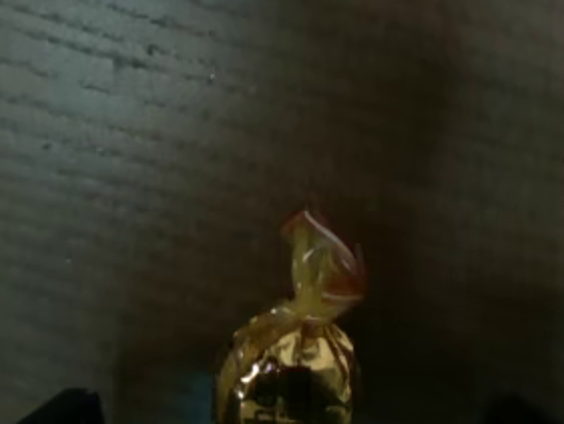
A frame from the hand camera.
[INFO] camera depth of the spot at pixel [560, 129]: 9.8cm
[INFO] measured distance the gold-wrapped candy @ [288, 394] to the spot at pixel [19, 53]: 6.4cm
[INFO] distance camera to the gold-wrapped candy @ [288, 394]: 8.5cm
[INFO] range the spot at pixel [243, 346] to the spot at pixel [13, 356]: 4.6cm
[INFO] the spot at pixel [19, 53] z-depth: 9.9cm
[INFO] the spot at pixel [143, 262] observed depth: 10.6cm
